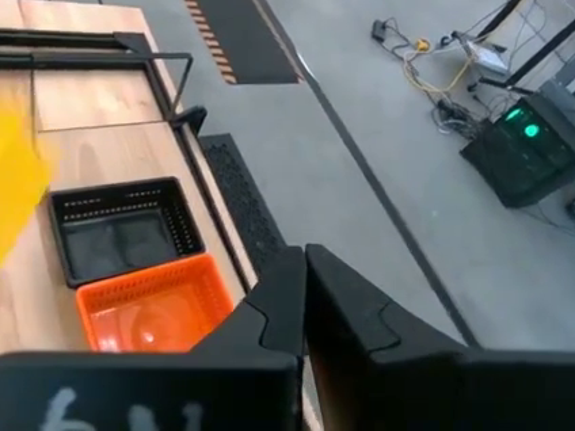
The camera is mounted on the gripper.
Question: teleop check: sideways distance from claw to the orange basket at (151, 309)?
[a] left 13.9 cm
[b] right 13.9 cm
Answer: [a] left 13.9 cm

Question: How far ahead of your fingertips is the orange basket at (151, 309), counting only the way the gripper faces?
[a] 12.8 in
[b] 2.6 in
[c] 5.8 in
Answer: [a] 12.8 in

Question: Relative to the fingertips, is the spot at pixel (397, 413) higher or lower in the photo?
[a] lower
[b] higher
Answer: [a] lower

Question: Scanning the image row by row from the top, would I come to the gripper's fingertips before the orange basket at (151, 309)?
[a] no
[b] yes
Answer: [b] yes

